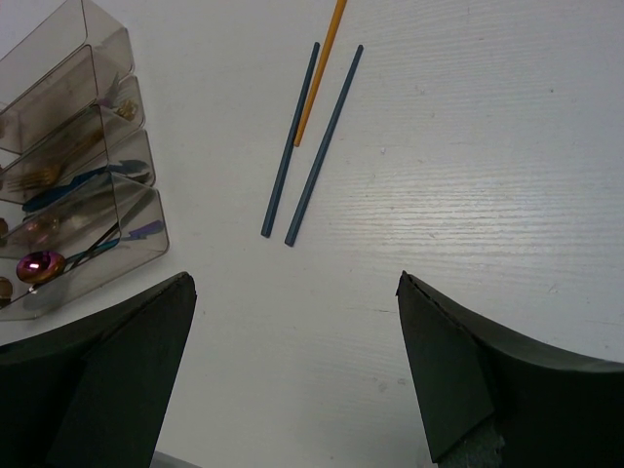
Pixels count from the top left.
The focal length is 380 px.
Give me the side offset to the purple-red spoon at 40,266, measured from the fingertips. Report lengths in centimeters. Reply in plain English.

The side-to-side move that centers the gripper on the purple-red spoon at 40,266 is 31.2 cm left.

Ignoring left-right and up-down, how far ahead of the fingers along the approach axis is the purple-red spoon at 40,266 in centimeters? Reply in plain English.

To be level with the purple-red spoon at 40,266, the gripper must still advance 17.0 cm.

